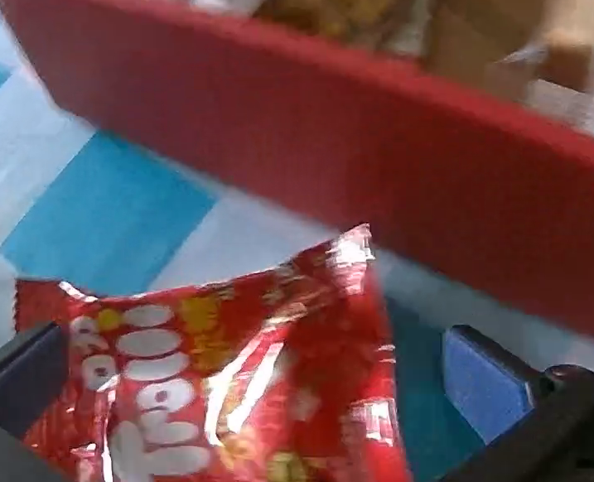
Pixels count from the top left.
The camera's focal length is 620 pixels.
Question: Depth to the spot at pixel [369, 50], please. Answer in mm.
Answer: 183 millimeters or so.

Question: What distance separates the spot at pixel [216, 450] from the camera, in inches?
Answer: The camera is 5.6 inches from the spot at pixel [216, 450].

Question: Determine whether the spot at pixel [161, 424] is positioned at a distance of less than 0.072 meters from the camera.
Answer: No.

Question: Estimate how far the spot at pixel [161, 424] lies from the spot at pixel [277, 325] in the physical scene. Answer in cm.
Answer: Around 3.8 centimeters.

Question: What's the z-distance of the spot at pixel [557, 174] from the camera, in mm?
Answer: The camera is 105 millimeters from the spot at pixel [557, 174].

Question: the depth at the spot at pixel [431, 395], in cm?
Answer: 15.3 centimeters.

